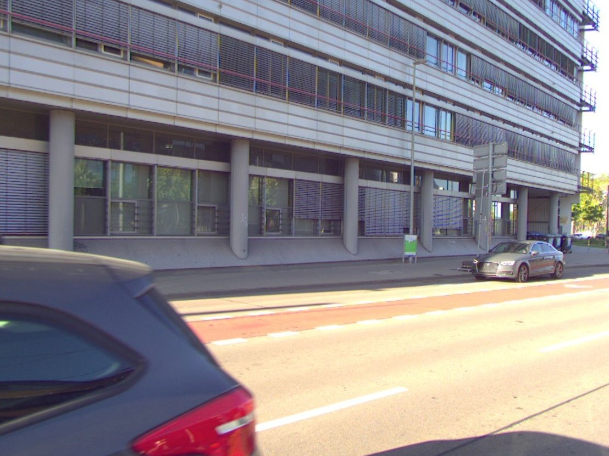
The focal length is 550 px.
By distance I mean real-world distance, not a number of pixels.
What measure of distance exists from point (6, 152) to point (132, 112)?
3.33 metres

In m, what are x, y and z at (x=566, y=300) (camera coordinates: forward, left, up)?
(12.75, -6.11, -1.64)

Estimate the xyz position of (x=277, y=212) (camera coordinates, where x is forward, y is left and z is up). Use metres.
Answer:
(21.65, 1.04, 0.58)

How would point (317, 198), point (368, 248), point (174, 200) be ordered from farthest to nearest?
point (368, 248), point (317, 198), point (174, 200)

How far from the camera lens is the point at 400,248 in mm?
25246

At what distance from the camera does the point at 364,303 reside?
12.0 metres

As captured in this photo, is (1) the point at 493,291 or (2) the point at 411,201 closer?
(1) the point at 493,291

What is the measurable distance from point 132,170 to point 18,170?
3388mm

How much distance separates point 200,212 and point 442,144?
1346 cm

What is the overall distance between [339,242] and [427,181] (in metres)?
7.01

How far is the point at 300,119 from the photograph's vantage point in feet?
64.2

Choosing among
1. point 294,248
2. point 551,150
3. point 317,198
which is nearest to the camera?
point 294,248

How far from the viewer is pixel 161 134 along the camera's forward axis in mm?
17095

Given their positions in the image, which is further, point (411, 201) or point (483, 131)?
point (483, 131)

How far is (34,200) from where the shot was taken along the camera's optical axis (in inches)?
563

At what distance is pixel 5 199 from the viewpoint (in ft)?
45.3

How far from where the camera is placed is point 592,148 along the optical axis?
45.1 m

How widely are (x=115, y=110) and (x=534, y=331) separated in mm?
11577

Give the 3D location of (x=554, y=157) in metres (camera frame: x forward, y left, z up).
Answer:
(37.31, -17.07, 4.60)

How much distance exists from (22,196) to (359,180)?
13.4m

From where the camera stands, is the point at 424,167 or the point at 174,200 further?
the point at 424,167

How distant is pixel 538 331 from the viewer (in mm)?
8637

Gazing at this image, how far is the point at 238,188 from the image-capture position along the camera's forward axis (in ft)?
60.1
